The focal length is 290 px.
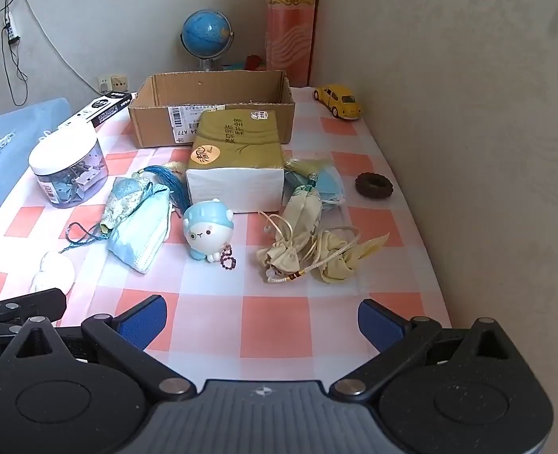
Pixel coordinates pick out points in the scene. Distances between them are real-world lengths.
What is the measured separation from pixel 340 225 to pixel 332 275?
76mm

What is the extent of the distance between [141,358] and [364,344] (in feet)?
0.66

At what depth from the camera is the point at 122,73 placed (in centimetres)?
118.3

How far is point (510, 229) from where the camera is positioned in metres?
0.18

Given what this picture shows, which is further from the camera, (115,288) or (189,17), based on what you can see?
(189,17)

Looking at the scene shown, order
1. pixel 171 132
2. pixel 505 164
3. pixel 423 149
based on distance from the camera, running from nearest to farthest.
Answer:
pixel 505 164
pixel 423 149
pixel 171 132

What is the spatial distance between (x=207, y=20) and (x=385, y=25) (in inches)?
33.78

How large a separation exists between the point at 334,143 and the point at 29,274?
0.44 m

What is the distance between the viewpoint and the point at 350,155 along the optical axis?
40.8cm

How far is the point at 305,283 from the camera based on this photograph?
0.26 m

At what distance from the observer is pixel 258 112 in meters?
0.35

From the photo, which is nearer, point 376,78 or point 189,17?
point 376,78

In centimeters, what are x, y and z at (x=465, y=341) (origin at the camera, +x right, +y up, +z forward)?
(5.2, -3.1, 6.7)

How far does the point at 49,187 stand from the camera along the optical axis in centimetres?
28.1

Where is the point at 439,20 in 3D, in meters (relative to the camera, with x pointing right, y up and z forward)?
(0.184, 0.231, 0.239)

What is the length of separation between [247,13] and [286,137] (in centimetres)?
105.5

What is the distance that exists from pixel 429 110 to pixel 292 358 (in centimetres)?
29.9

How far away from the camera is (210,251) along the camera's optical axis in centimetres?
25.7

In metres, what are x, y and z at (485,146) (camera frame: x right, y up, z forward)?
(0.184, 0.071, 0.211)

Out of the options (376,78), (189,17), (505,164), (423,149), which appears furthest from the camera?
(189,17)

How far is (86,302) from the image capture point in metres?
0.23

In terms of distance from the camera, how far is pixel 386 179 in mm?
354
